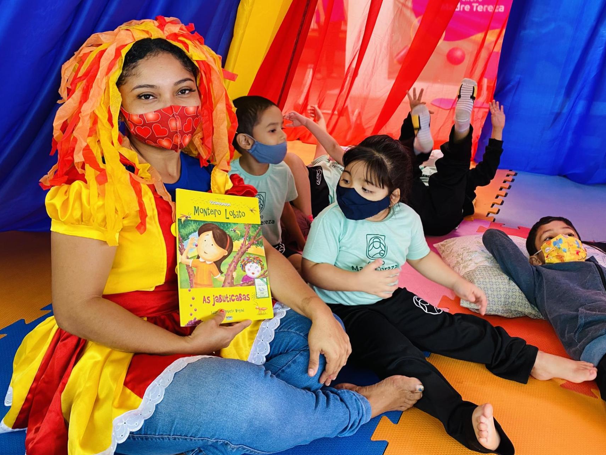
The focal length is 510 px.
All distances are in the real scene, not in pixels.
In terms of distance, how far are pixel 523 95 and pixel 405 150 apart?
7.23 feet

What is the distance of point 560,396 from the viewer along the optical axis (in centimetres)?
155

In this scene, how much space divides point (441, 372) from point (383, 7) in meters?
2.41

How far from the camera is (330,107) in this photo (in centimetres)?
364

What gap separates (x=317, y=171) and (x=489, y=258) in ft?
2.88

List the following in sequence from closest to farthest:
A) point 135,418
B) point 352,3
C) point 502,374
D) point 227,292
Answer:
point 135,418
point 227,292
point 502,374
point 352,3

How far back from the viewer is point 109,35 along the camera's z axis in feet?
3.82

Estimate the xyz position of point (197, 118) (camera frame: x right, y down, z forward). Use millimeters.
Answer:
(-255, -263, 1249)

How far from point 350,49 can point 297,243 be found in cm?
181

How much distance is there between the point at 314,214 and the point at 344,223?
896 mm

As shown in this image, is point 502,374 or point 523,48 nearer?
point 502,374

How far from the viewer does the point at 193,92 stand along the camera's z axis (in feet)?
4.01

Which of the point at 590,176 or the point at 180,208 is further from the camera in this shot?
the point at 590,176

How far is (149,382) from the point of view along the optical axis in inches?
41.6

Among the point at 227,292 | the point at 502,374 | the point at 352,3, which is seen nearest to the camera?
the point at 227,292

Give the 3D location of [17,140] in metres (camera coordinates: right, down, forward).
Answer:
(-0.83, -0.25, 1.50)

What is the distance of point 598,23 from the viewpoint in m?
3.12

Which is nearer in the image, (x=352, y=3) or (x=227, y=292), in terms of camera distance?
(x=227, y=292)

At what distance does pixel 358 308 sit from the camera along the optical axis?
158 cm

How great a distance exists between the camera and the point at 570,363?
1555 mm

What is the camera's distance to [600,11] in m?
3.09

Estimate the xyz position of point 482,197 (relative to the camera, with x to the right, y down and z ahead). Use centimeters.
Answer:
(110, -18, 315)

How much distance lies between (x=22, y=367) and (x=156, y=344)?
331 mm
